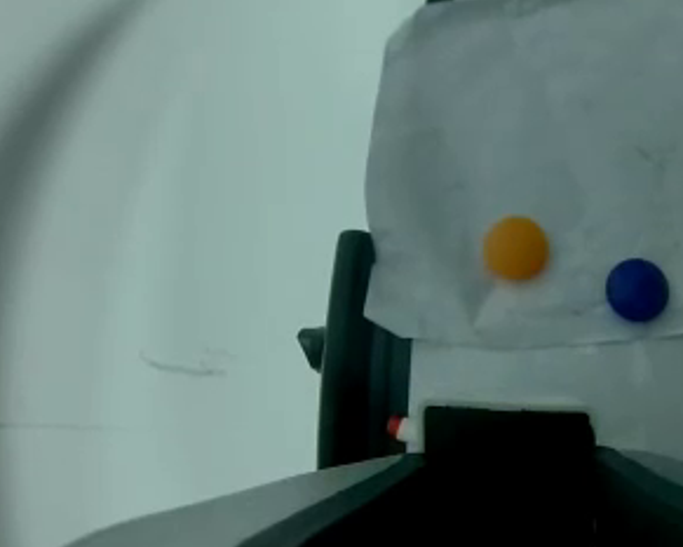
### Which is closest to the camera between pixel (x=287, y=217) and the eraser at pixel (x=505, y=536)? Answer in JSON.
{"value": "eraser at pixel (x=505, y=536)"}

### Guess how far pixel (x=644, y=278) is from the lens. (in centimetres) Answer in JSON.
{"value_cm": 11}

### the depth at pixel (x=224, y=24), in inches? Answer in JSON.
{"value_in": 19}

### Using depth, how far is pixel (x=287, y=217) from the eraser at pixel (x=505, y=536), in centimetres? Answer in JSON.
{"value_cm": 35}

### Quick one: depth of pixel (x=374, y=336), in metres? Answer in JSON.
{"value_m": 0.17}

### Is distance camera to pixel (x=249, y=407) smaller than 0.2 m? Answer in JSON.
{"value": false}

